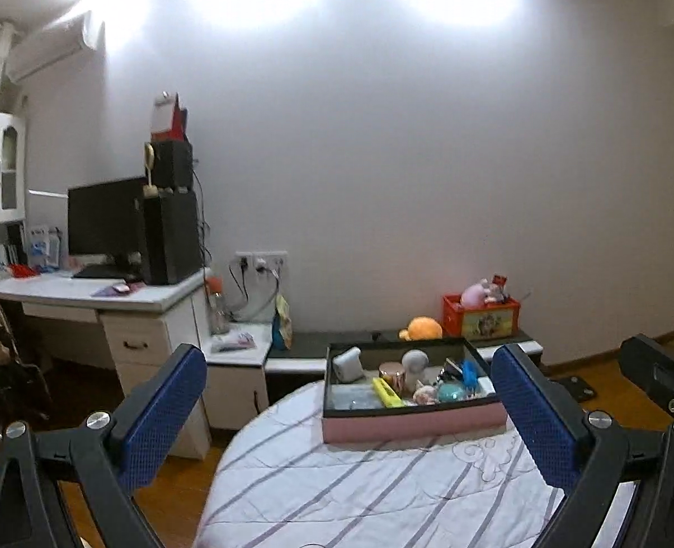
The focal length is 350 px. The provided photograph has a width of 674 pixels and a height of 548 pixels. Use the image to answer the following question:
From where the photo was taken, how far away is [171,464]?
1.185 meters

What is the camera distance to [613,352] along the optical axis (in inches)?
66.74

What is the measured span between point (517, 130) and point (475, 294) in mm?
839

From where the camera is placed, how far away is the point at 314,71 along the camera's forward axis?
4.538 feet

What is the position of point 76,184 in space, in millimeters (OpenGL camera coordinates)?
(-1493, 469, -1506)

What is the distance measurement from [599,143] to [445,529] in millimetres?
2034

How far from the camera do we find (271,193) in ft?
4.949

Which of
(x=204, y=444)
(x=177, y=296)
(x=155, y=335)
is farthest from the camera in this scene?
(x=204, y=444)

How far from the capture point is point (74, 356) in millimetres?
1771

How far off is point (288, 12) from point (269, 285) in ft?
4.421

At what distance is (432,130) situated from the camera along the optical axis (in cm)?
143.9

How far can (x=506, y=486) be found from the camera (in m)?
0.330

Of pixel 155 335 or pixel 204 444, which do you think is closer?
pixel 155 335

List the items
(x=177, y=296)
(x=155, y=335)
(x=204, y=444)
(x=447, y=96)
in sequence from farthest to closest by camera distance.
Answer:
1. (x=447, y=96)
2. (x=204, y=444)
3. (x=177, y=296)
4. (x=155, y=335)

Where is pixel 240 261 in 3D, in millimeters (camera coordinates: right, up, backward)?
(-452, 53, -1566)

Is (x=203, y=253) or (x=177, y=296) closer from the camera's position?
(x=177, y=296)

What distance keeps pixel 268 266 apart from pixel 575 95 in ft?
6.186

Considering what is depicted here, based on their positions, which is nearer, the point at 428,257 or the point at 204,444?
the point at 204,444

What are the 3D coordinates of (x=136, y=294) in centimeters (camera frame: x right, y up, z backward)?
(-74.5, -8.8, -113.0)

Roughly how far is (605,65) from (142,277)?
2.755 metres

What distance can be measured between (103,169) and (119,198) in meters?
0.348

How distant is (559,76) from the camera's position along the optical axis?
4.423 ft

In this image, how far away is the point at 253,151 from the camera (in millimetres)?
1467
